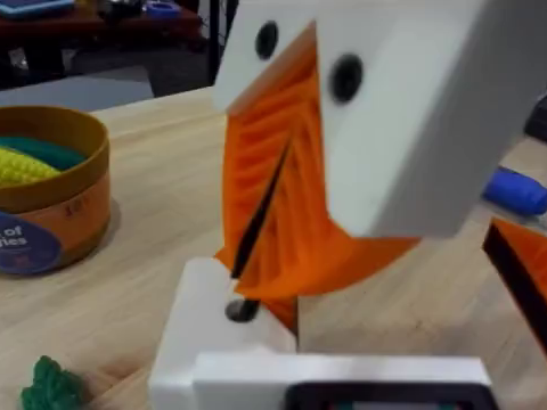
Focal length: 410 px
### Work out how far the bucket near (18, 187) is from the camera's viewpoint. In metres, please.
0.299m

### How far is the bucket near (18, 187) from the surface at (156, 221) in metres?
0.151m

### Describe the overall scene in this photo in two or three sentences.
A white and orange gripper fills the middle of the view above a light wooden tabletop. To the left is a round orange-brown container with yellow and green items inside, and a small dark green object lies near the bottom left corner. A blue object sits on the right, and a darker area with furniture is visible in the background.

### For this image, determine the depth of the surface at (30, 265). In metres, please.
0.349m

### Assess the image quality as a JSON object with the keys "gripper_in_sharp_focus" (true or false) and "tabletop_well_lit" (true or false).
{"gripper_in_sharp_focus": false, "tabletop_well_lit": true}

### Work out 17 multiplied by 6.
102

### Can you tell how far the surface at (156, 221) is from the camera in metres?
0.436m

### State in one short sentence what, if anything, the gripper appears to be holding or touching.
No object can be clearly seen in the gripper's grasp.

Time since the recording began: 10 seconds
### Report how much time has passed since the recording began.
10 seconds

